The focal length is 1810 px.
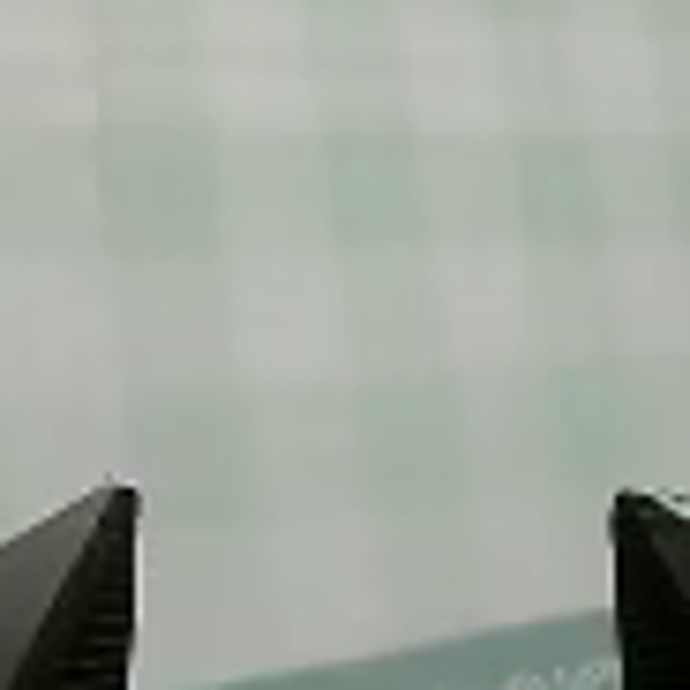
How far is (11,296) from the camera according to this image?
478mm

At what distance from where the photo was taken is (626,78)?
2.058 feet

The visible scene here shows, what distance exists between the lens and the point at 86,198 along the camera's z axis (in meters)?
0.496

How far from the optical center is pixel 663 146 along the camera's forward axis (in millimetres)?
631

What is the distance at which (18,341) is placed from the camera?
47.6 centimetres

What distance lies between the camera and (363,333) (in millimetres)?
539

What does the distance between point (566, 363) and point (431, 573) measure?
9.1cm

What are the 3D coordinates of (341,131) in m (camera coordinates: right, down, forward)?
(-0.001, -0.066, 0.551)

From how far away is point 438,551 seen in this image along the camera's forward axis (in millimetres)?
537

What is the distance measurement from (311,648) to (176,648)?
1.67 inches

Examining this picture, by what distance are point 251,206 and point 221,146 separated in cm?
2.0

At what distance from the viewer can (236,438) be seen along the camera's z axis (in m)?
0.506

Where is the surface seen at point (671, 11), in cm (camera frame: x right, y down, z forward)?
(11.9, -12.1, 64.8)

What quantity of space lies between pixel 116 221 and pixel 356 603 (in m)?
0.128

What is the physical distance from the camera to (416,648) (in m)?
0.524

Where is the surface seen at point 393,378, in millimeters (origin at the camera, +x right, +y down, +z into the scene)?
(15, 10, 542)

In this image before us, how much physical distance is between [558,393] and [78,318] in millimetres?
168

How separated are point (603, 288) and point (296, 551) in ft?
0.508
